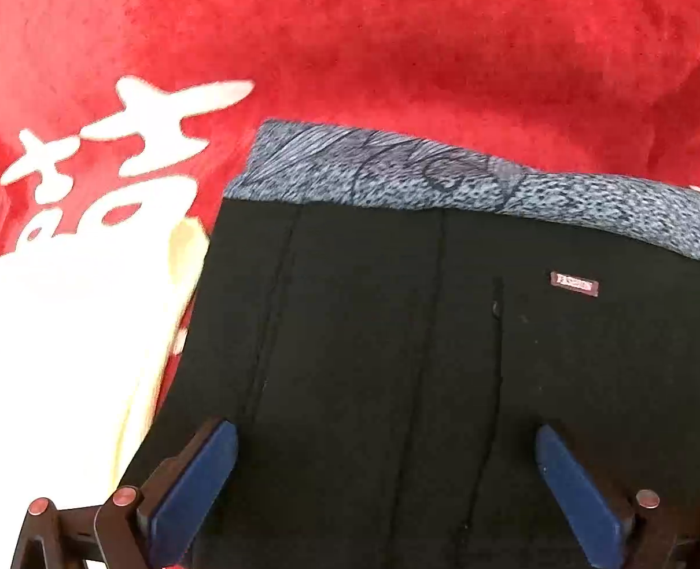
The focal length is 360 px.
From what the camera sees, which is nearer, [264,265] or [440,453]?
[440,453]

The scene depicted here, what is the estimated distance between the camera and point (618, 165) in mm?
170

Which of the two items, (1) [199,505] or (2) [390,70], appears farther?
(2) [390,70]

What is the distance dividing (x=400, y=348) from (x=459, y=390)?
24mm

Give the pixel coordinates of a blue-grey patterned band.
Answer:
(497, 178)

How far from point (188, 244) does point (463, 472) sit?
0.151m

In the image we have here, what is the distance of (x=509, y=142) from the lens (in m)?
0.176

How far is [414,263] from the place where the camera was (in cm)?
13.2

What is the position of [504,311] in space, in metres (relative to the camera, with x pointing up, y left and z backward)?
(-0.009, -0.055, -0.119)

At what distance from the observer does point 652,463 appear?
3.30 inches

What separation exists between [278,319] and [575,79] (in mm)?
190

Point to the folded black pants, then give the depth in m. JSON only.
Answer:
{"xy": [439, 386], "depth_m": 0.109}

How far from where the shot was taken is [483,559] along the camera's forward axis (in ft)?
0.257

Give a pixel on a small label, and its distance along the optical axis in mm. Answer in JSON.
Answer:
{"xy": [575, 283], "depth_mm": 119}

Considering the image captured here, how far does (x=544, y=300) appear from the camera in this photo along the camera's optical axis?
0.118m

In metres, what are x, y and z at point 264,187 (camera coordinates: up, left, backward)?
(0.046, 0.040, -0.160)

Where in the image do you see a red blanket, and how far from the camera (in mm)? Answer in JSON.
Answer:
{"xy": [381, 39], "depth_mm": 157}

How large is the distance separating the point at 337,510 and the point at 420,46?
0.685 ft

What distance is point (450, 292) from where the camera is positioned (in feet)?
0.409

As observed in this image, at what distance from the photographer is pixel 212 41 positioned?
0.170m

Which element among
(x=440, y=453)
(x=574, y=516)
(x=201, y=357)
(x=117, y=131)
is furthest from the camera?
(x=117, y=131)
